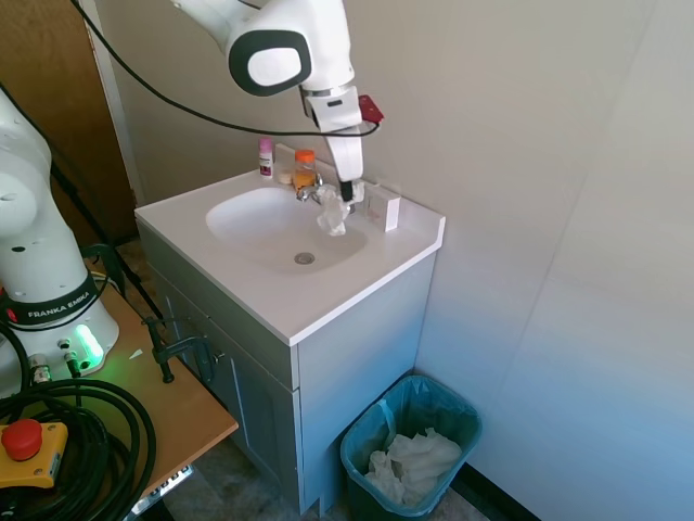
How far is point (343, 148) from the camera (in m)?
0.62
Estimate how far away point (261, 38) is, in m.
0.54
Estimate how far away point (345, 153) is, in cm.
62.2
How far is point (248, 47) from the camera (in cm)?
54.1
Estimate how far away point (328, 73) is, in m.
0.60
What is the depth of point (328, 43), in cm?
57.4
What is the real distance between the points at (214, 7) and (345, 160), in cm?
28.4
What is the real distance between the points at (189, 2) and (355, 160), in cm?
31.4
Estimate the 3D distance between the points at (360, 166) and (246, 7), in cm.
28.4
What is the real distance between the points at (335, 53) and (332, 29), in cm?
3.0
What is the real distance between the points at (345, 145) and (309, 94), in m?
0.09
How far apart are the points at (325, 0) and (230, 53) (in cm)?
14.1
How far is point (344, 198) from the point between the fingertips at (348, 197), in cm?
1.3
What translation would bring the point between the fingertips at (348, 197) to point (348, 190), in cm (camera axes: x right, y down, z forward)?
0.0, -0.8, -2.2
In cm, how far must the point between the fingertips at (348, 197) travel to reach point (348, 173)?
14.7
